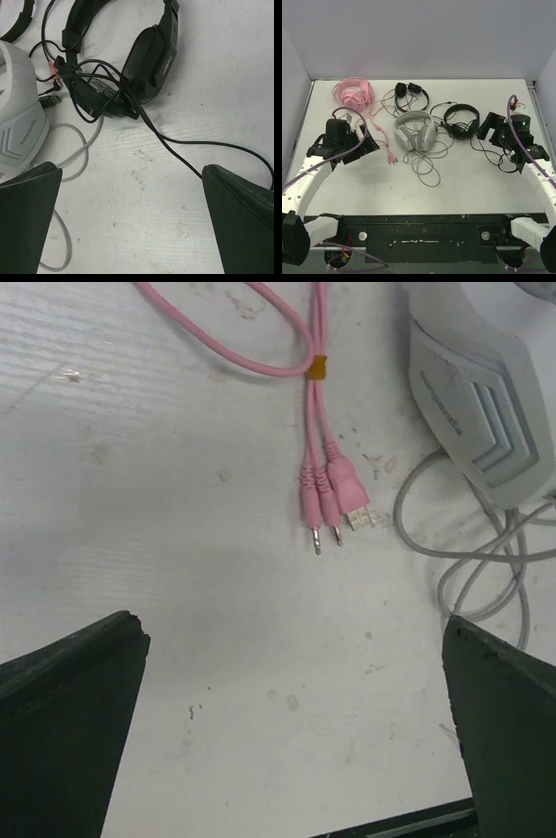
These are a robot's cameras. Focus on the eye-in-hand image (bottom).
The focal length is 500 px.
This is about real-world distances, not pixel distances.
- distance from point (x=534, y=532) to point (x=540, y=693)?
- 31.1 cm
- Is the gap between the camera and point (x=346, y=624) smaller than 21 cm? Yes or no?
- no
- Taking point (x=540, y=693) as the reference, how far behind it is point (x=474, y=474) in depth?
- 16.9 cm
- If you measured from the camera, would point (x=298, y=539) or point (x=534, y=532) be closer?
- point (x=298, y=539)
